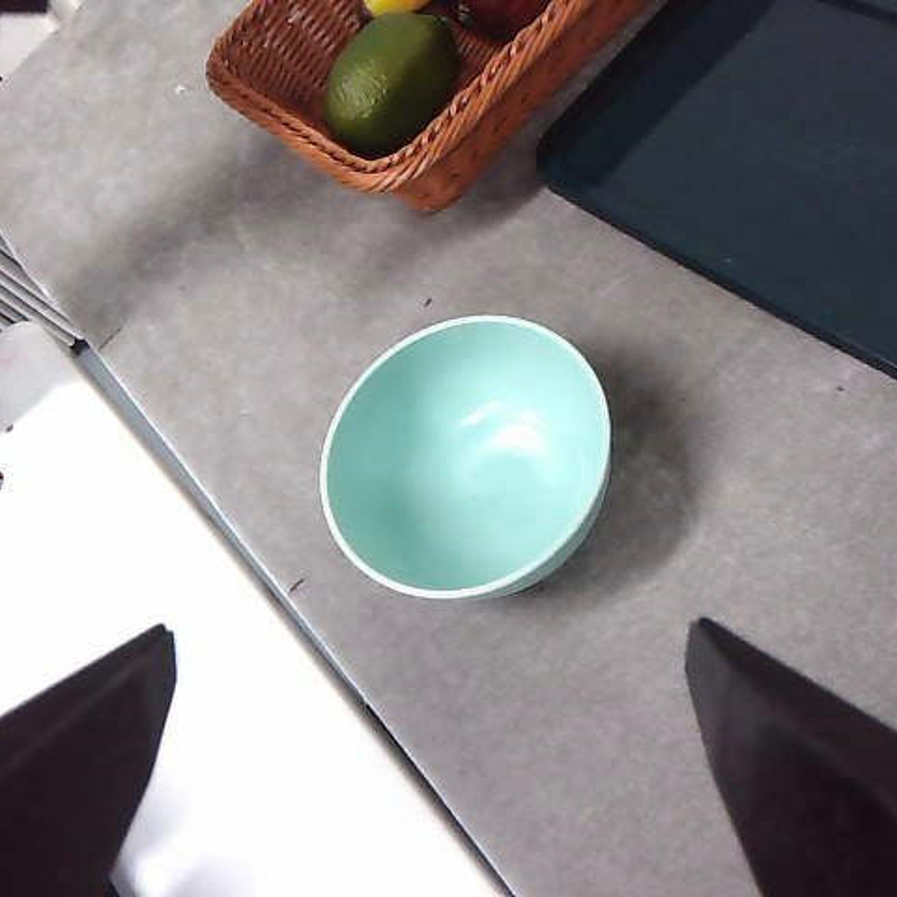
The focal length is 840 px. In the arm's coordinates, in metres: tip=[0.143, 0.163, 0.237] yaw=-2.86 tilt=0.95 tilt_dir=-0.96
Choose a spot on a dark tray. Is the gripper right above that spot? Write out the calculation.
Dark tray: at (828, 178)
Spot straight below the gripper: (677, 808)
Error right in the image ≈ 0.099 m
Error up in the image ≈ 0.250 m
Image right, in the arm's axes = (cos(yaw), sin(yaw)) = (cos(-2.86), sin(-2.86)) = (-0.961, -0.278)
Image up, in the arm's axes = (-sin(yaw), cos(yaw)) = (0.278, -0.961)
Move = error right × image right + error up × image up = 0.099 × (-0.961, -0.278) + 0.250 × (0.278, -0.961) = (-0.026, -0.268) m
New position = tip + move = (0.143, 0.163) + (-0.026, -0.268) = (0.117, -0.105) m
Distance to move = √((-0.026)² + (-0.268)²) = 0.269 m
Lined up (within 0.02 m)? 0.269 ≥ 0.02, so no
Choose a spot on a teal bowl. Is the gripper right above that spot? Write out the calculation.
Teal bowl: at (464, 458)
Spot straight below the gripper: (677, 808)
Error right in the image ≈ -0.071 m
Error up in the image ≈ 0.146 m
Image right, in the arm's axes = (cos(yaw), sin(yaw)) = (cos(-2.86), sin(-2.86)) = (-0.961, -0.278)
Image up, in the arm's axes = (-sin(yaw), cos(yaw)) = (0.278, -0.961)
Move = error right × image right + error up × image up = -0.071 × (-0.961, -0.278) + 0.146 × (0.278, -0.961) = (0.109, -0.121) m
New position = tip + move = (0.143, 0.163) + (0.109, -0.121) = (0.252, 0.042) m
Distance to move = √(0.109² + (-0.121)²) = 0.163 m
Lined up (within 0.02 m)? 0.163 ≥ 0.02, so no
